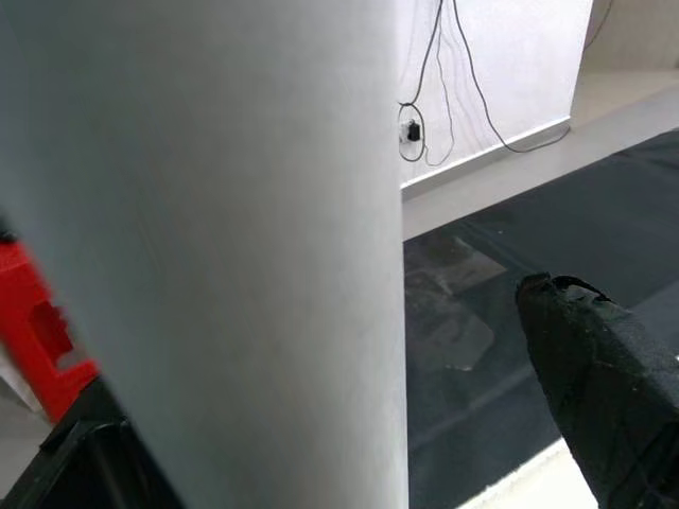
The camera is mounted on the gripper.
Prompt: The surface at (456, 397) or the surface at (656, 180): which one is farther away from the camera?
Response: surface at (656, 180)

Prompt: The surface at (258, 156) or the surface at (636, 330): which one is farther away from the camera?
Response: surface at (636, 330)

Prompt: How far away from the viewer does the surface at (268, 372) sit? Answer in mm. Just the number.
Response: 55

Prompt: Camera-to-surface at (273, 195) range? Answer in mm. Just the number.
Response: 51

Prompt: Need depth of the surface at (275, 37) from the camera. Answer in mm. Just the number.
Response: 63

